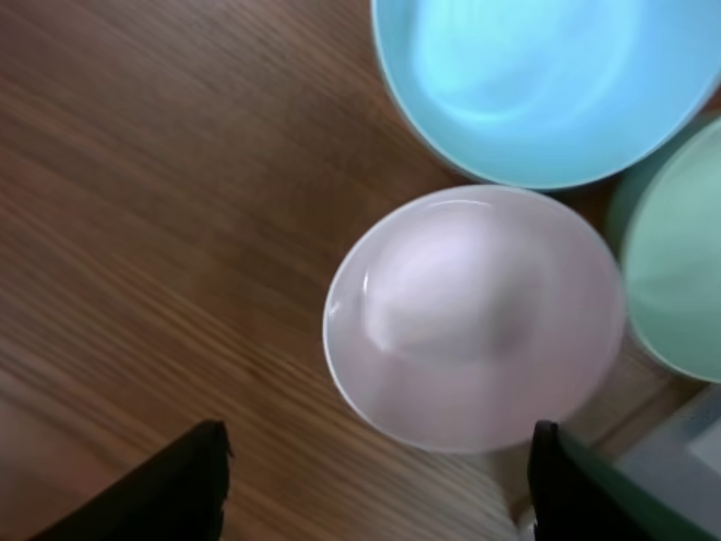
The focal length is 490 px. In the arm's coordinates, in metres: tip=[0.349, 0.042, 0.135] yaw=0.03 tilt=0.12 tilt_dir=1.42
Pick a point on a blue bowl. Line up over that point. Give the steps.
Blue bowl: pixel (547, 87)
Going straight down, the gripper lands at: (374, 245)
Error right in the image ≈ 0.071 m
Error up in the image ≈ 0.068 m
Image right, in the arm's axes = (cos(yaw), sin(yaw)) = (cos(0.03), sin(0.03)) = (1.000, 0.030)
Image up, in the arm's axes = (-sin(yaw), cos(yaw)) = (-0.030, 1.000)
Move = error right × image right + error up × image up = 0.071 × (1.000, 0.030) + 0.068 × (-0.030, 1.000) = (0.069, 0.070) m
Target = tip + move = (0.349, 0.042) + (0.069, 0.070) = (0.418, 0.112) m
Length of the move = √(0.069² + 0.070²) = 0.098 m
Lined up to begin with (within 0.02 m)? 0.098 ≥ 0.02, so no
